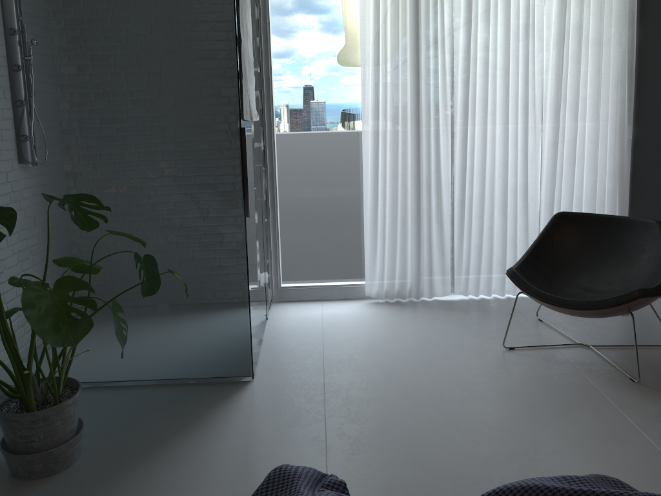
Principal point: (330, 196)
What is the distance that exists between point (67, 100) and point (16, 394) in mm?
1297

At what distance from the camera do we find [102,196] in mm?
2732

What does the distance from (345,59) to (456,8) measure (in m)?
0.80

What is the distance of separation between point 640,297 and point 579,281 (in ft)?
1.94

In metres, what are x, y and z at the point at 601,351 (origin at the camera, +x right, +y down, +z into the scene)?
(1.47, 0.84, 3.10)

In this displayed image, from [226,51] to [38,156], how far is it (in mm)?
1022

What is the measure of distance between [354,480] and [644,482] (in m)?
1.03

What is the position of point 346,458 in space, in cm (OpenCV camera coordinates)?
(6, 101, 222)

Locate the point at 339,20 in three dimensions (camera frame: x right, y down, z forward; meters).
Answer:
(0.06, -1.19, 3.85)

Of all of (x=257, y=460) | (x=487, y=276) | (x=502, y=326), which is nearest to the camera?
(x=257, y=460)

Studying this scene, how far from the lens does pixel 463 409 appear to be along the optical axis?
2.55m

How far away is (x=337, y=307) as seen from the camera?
392cm

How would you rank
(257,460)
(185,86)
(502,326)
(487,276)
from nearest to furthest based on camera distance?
(257,460) < (185,86) < (502,326) < (487,276)

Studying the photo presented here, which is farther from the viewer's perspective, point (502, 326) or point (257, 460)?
point (502, 326)

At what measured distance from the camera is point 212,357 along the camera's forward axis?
2865 millimetres

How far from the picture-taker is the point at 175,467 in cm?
219

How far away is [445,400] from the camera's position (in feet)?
8.65

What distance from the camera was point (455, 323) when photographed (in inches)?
141

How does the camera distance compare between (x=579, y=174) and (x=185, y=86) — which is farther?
(x=579, y=174)

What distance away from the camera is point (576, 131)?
12.6ft

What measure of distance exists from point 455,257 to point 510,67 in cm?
135

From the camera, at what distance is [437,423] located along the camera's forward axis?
8.00 ft

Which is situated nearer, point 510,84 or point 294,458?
point 294,458
